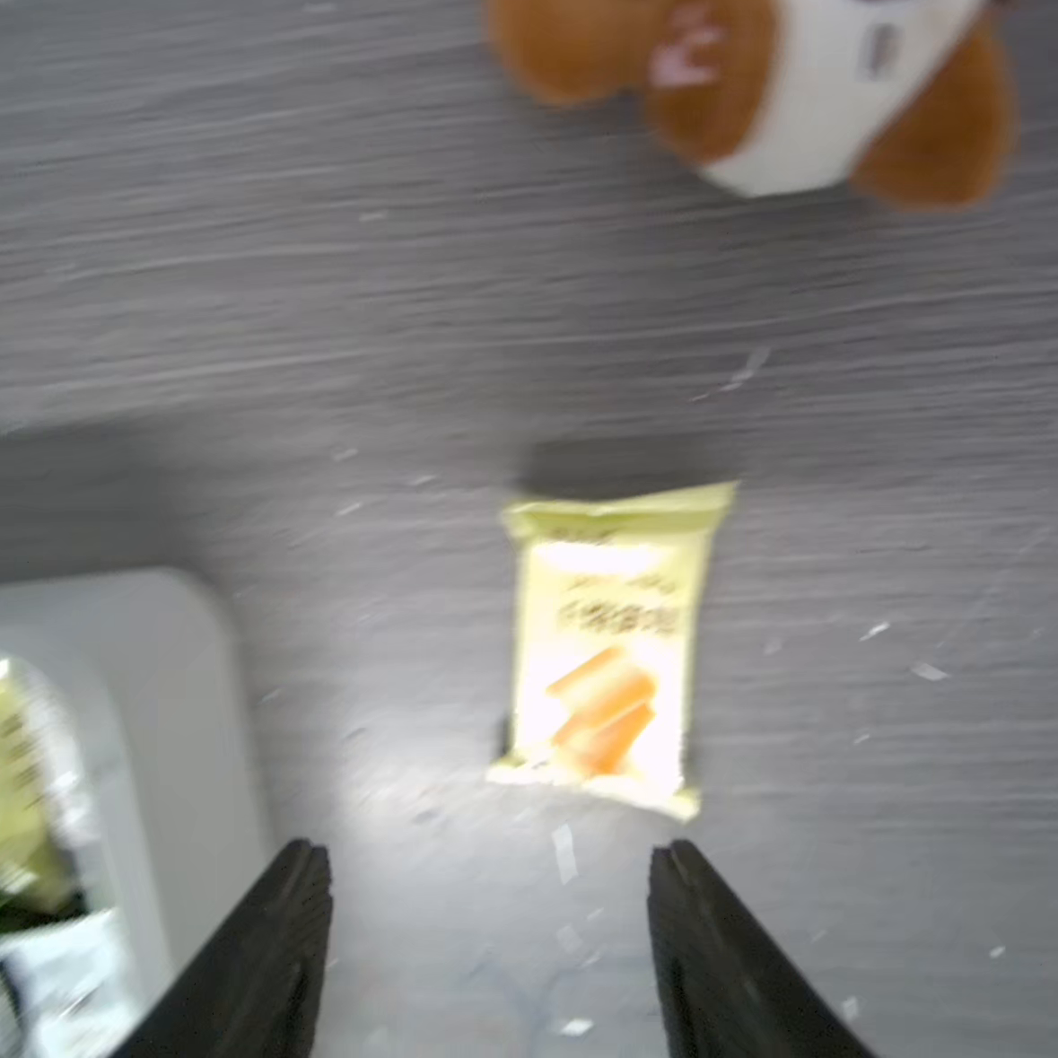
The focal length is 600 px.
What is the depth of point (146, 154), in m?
0.161
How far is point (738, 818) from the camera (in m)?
0.171
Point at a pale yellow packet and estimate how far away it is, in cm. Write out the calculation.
Pixel: (612, 558)
Opposite edges: (586, 790), (619, 499)
Apparent span = sqrt((619 - 586)**2 + (790 - 499)**2) = 293 px
Physical span ~ 7.2 cm
Distance from the camera = focal length * physical span / apparent span = 600 * 7.2 / 293 = 14.7 cm
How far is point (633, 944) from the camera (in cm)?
18.2
